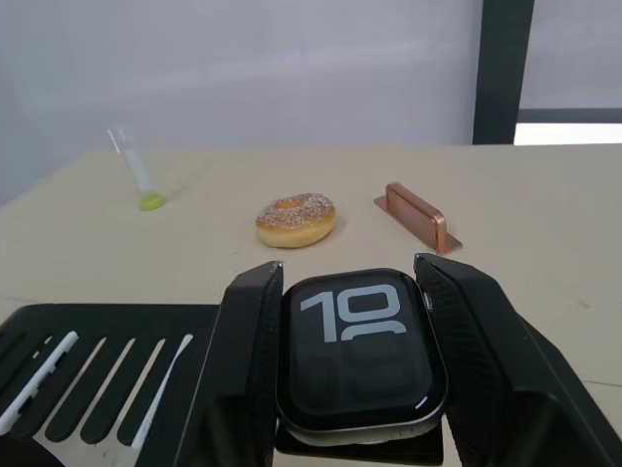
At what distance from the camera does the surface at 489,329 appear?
6.3 cm

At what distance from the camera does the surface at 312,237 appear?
42.8 cm

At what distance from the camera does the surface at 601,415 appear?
5.7 cm

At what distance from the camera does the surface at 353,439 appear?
7.1 cm

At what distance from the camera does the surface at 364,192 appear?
51.7 cm

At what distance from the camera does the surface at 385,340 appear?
7.8 cm

